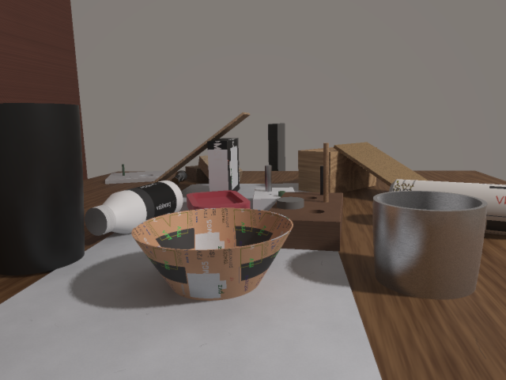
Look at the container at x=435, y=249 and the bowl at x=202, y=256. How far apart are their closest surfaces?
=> 6.3cm
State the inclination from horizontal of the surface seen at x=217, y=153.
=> 90°
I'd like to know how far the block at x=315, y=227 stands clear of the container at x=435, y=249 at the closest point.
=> 4.3cm
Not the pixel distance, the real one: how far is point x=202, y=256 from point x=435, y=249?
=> 15.6cm
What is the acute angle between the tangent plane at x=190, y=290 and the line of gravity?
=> 31°
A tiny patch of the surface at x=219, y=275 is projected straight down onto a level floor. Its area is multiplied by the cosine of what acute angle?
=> 60°
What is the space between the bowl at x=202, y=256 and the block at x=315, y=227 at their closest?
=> 3.4cm
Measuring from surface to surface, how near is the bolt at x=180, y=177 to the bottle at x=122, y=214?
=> 24.9cm
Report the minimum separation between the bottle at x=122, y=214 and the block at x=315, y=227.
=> 13.0cm
